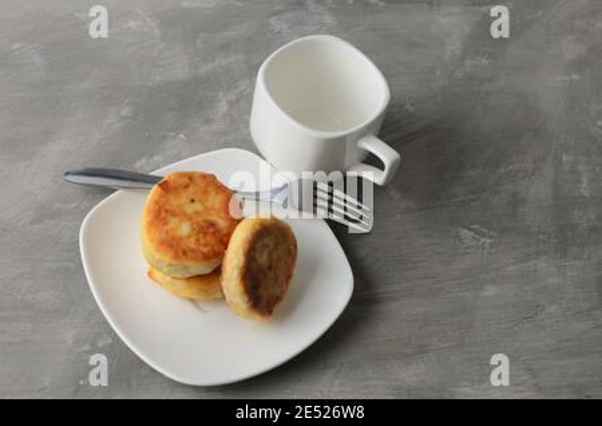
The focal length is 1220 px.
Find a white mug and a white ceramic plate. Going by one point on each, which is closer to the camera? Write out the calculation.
White mug: at (321, 109), depth ≈ 81.2 cm
White ceramic plate: at (209, 323), depth ≈ 72.8 cm
Comparison: 72.8 < 81.2
Closer to the camera: white ceramic plate
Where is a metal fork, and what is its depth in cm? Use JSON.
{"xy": [278, 194], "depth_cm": 77.4}
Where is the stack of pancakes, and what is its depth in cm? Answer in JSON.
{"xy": [216, 245], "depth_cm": 71.2}
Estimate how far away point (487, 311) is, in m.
0.77
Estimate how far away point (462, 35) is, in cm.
88.8
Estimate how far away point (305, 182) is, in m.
0.77
